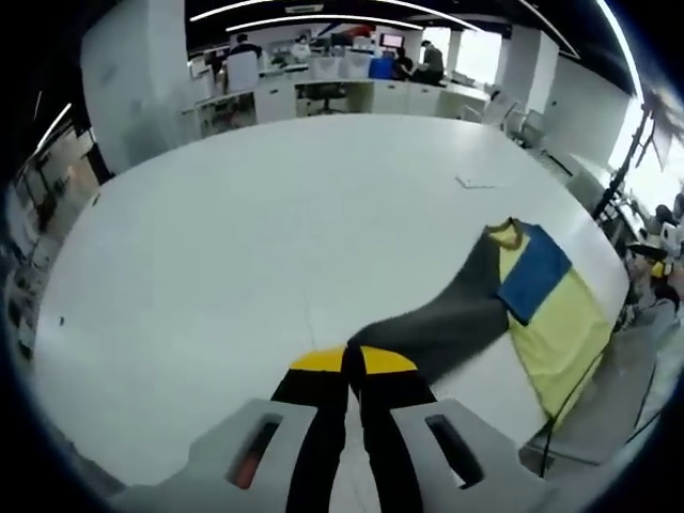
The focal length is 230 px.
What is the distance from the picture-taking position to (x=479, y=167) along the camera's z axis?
0.640 m

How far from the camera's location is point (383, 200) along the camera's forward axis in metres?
0.479

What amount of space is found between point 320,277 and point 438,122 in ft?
3.247

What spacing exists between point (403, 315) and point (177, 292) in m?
0.382

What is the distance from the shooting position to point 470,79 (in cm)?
339.9

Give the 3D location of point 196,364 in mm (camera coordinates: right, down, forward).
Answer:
(-224, 165, 240)

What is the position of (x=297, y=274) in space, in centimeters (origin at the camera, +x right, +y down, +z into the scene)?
(-8.5, 3.6, 35.2)

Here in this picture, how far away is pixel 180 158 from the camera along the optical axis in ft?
2.127

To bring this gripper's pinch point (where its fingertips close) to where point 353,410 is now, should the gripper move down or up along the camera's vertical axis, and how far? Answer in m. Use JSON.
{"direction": "down", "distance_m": 0.145}

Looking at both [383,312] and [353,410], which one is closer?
[353,410]

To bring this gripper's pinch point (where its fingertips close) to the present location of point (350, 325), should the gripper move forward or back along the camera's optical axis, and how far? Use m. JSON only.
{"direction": "forward", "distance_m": 0.179}

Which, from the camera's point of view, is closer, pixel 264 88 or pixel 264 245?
pixel 264 245

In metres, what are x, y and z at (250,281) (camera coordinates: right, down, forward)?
(-0.162, 0.049, 0.339)

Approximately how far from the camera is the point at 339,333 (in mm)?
295

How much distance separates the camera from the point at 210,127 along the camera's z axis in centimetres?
285.0

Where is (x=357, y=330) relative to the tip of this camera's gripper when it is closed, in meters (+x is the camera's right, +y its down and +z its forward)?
(0.011, 0.059, 0.174)

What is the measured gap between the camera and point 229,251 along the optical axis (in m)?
0.374

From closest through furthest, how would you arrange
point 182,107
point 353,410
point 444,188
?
point 353,410 → point 444,188 → point 182,107

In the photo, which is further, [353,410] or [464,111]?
[464,111]

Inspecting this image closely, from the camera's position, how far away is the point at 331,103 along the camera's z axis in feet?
8.875

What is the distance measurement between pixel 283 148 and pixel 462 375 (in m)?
0.729

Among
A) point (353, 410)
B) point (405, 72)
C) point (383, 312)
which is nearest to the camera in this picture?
point (353, 410)

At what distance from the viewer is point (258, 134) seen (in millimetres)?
728

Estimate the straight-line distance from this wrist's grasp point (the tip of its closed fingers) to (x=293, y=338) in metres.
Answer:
0.191

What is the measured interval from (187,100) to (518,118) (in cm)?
444.9

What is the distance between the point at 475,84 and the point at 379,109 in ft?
11.788

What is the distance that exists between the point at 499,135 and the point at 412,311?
1249 millimetres
